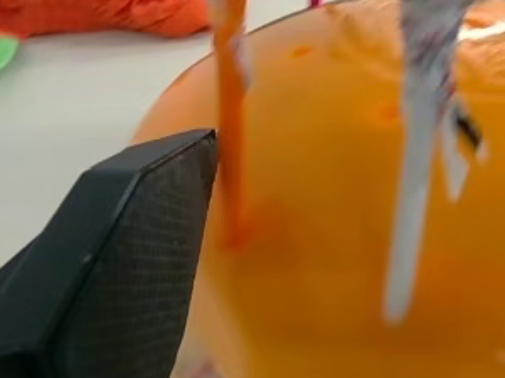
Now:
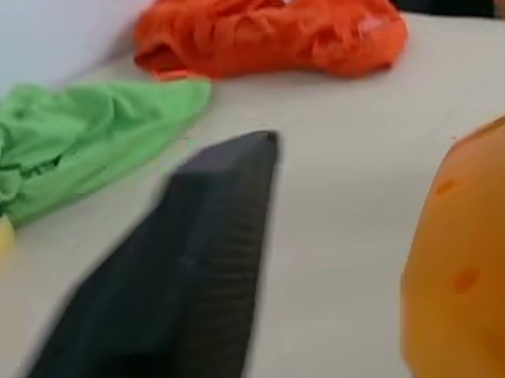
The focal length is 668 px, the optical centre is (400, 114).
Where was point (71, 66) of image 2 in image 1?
out of view
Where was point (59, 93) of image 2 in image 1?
out of view
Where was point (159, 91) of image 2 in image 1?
out of view
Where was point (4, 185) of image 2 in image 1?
out of view
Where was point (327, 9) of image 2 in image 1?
out of view
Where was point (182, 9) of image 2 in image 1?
out of view
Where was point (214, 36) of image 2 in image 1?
out of view
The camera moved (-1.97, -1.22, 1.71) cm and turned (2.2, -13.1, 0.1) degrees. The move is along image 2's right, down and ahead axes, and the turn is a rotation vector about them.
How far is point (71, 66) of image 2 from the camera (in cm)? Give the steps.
Match in image 1: out of view, so can't triangulate
Estimated depth ≈ 67.8 cm
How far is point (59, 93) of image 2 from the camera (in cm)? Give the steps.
Match in image 1: out of view, so can't triangulate
Estimated depth ≈ 52.4 cm
